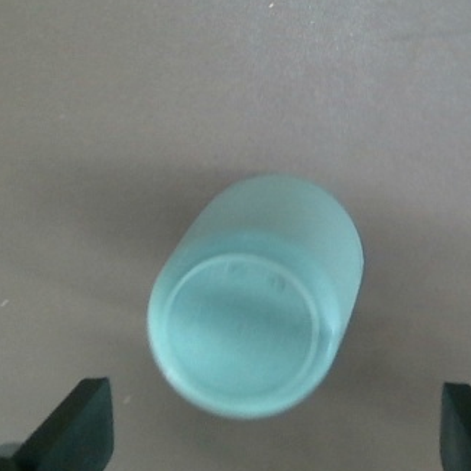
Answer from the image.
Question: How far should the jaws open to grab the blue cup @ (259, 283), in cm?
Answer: The blue cup @ (259, 283): about 5.3 cm.

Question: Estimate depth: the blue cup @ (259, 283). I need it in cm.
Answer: The depth is 15.1 cm.

